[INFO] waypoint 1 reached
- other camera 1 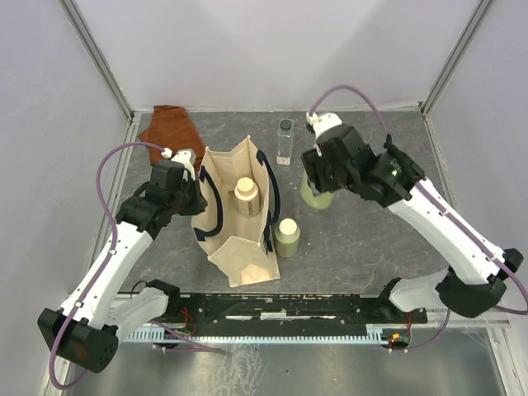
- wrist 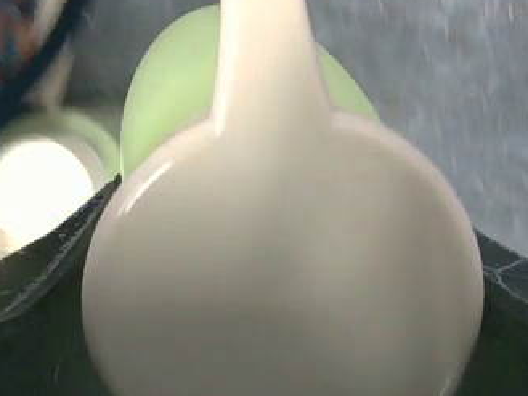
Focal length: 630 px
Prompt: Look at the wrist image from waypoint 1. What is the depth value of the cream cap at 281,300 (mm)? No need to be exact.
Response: 86

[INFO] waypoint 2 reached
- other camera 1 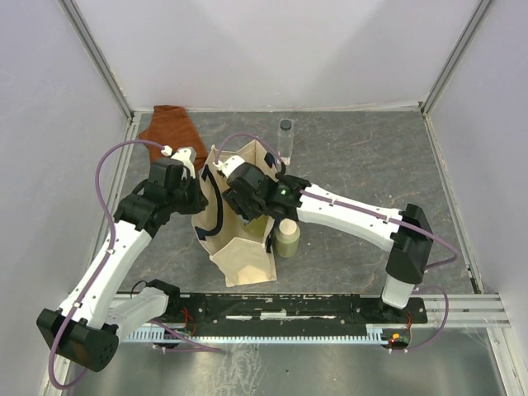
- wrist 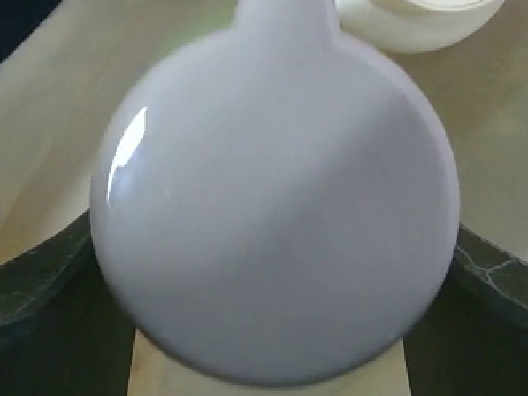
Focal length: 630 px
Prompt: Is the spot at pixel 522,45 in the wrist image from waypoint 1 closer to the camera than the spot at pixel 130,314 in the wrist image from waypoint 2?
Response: no

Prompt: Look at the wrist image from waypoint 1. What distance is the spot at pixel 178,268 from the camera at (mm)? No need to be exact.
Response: 84

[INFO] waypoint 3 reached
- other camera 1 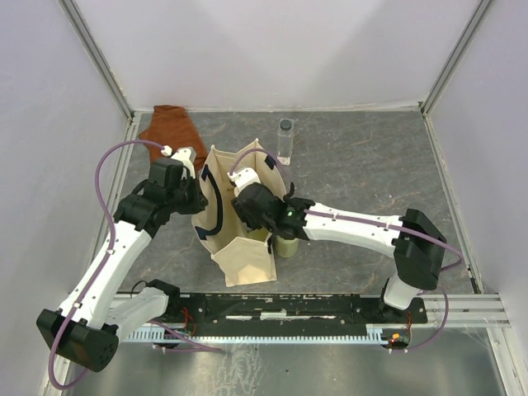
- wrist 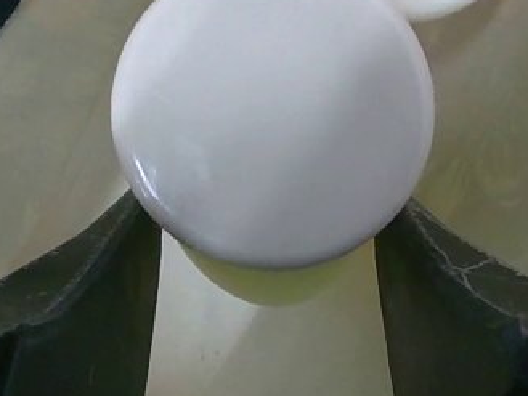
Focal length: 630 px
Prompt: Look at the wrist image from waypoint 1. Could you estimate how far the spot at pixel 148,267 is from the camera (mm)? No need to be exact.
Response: 85

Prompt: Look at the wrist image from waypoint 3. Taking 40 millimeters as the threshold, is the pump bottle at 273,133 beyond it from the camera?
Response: yes

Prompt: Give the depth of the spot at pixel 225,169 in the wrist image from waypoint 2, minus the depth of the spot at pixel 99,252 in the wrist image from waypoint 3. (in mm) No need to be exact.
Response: -20

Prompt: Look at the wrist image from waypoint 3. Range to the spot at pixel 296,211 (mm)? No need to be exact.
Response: 89

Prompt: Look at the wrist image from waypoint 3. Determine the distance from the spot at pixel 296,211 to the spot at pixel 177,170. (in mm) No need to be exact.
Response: 18

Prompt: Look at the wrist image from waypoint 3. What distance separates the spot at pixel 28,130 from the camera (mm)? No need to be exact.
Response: 231

